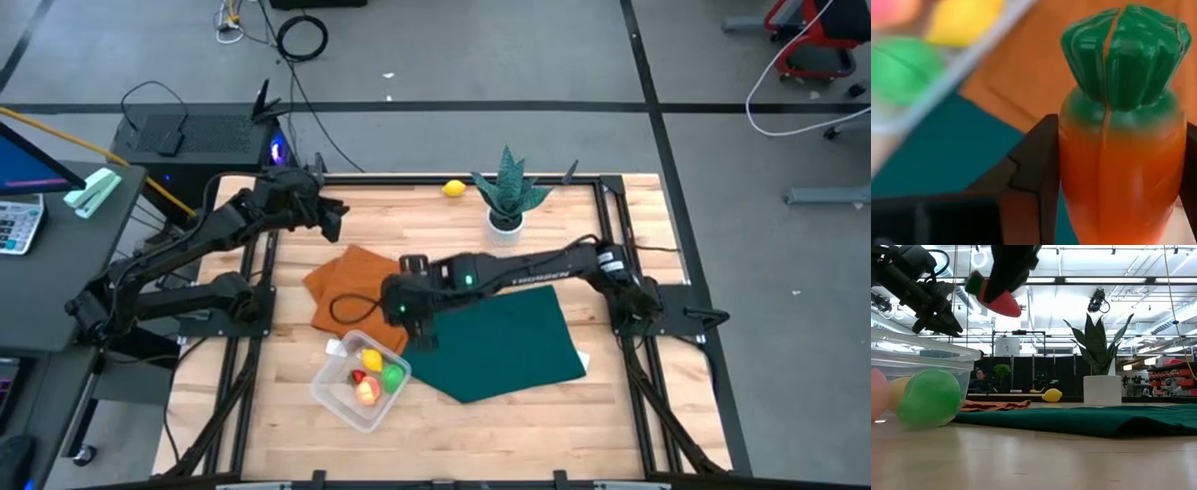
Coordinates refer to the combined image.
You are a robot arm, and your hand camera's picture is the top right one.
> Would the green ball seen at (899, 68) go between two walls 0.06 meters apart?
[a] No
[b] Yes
b
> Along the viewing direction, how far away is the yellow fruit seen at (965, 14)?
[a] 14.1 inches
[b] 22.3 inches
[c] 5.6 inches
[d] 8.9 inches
d
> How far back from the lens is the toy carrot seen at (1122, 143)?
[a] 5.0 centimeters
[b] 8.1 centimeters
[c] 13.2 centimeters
b
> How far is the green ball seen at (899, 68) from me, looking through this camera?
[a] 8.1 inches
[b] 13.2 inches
a
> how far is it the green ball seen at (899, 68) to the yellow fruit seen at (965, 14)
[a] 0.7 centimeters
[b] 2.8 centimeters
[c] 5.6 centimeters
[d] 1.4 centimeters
c
